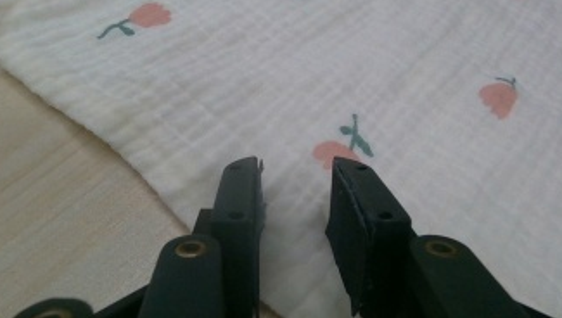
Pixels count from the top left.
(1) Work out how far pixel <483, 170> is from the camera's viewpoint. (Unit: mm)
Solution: 129 mm.
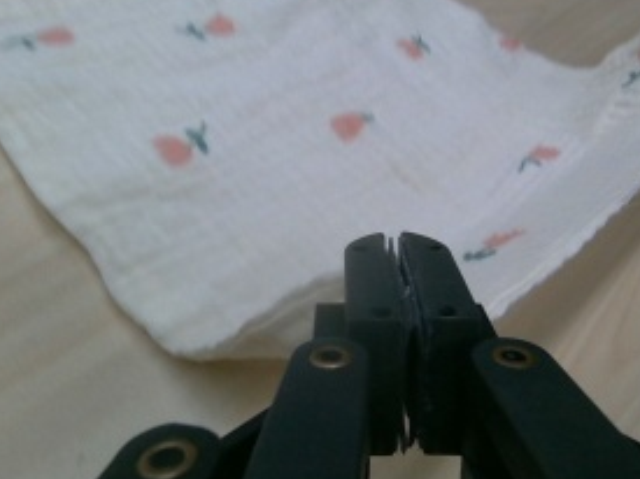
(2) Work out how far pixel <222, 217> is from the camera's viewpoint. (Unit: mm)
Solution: 190 mm.
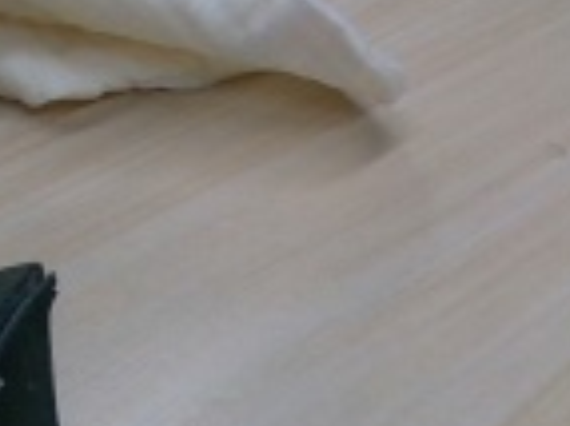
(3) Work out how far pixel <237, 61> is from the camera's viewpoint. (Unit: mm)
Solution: 206 mm.
